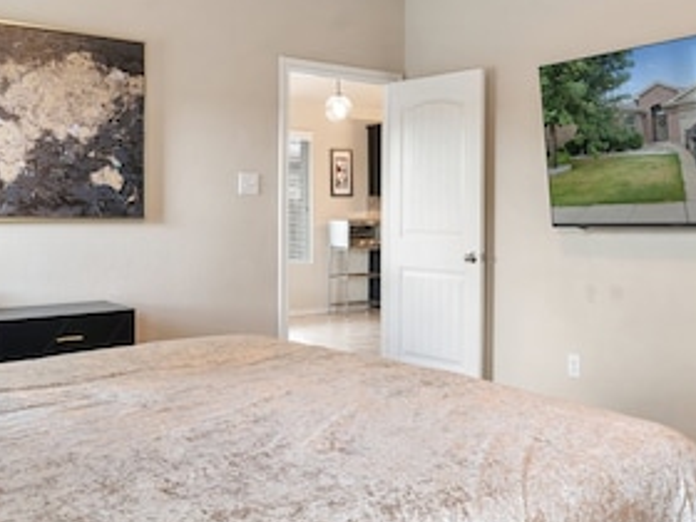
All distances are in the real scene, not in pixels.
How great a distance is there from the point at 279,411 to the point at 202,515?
0.63 meters

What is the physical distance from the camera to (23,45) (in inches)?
144

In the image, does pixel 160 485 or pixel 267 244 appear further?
pixel 267 244

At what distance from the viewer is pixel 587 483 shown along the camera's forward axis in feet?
4.58

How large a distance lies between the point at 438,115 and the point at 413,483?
3.60m

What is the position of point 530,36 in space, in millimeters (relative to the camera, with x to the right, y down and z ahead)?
(1043, -1281, 4281)

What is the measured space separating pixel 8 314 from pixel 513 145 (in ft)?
9.04

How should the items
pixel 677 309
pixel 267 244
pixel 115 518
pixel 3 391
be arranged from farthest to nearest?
pixel 267 244 → pixel 677 309 → pixel 3 391 → pixel 115 518

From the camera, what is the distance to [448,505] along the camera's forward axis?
1257 mm

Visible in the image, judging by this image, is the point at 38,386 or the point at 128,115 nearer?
the point at 38,386

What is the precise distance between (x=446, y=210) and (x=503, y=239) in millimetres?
396

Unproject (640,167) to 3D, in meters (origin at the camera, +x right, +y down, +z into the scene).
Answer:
(1.39, -0.45, 3.58)

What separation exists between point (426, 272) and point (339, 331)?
8.68 ft

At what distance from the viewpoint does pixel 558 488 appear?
4.48 feet

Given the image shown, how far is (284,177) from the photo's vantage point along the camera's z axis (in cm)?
455

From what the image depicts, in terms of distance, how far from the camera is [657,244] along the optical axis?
146 inches

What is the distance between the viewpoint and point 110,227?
3.99 metres

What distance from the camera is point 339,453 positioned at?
4.98ft

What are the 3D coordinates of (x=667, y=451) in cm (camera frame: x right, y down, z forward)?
(65, 38, 155)

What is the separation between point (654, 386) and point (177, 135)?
276 cm

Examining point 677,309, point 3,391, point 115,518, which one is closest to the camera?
point 115,518

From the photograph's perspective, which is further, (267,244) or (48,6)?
(267,244)

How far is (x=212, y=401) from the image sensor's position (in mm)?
1949
